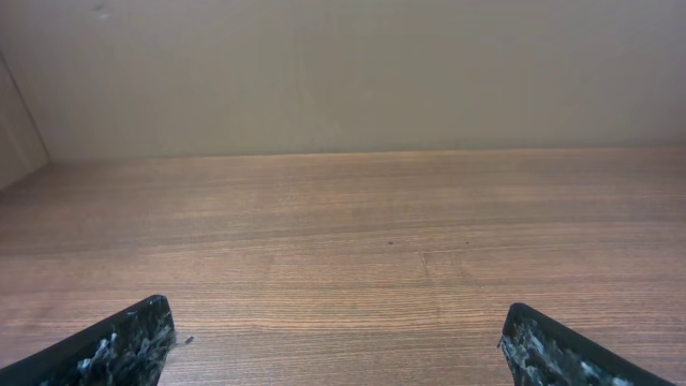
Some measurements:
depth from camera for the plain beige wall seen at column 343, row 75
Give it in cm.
About 57.4 cm

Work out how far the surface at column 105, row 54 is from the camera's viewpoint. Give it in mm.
About 555 mm

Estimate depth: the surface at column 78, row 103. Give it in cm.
About 59.3 cm

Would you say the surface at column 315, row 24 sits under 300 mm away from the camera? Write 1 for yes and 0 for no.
0

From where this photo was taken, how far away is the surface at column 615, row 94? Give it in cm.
About 59.0 cm

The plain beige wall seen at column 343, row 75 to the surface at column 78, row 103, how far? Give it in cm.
About 45.9 cm

